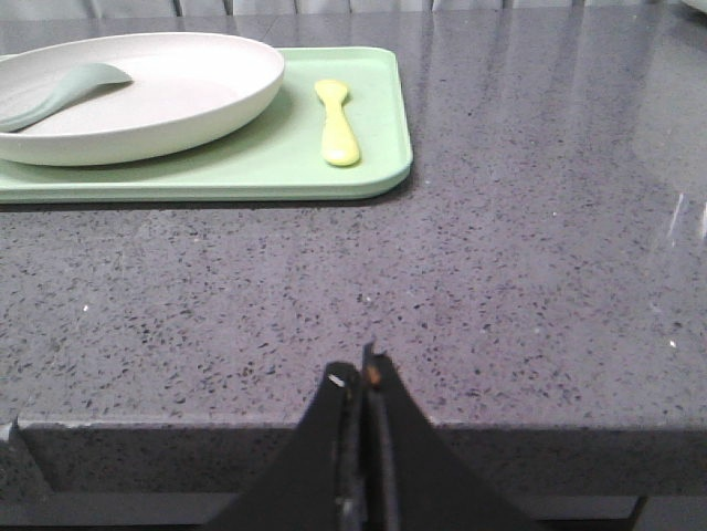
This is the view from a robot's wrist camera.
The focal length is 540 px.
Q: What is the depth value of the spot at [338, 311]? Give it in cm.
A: It's roughly 21.6 cm from the lens.
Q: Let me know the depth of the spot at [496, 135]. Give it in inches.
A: It's 14.0 in away.
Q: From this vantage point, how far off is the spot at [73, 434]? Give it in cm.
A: Looks like 17.5 cm.
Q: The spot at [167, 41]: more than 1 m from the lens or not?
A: No.
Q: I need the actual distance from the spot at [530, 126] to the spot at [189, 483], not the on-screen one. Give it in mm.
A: Estimated: 300 mm.
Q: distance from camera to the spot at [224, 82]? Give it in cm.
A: The spot at [224, 82] sits about 44.5 cm away.
